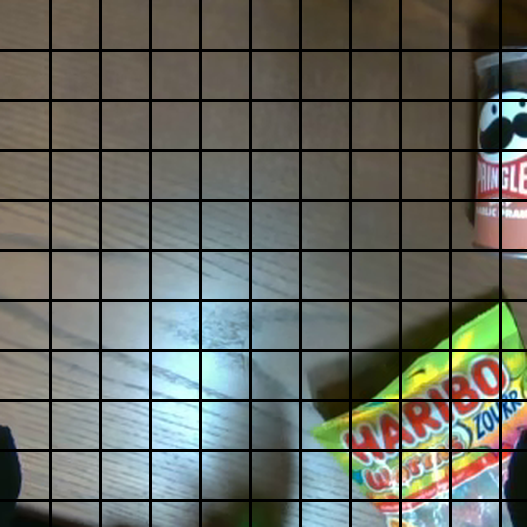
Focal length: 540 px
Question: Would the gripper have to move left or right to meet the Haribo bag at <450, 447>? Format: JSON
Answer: {"value": "right"}

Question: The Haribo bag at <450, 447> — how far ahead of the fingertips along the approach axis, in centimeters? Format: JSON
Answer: {"value_cm": 17.2}

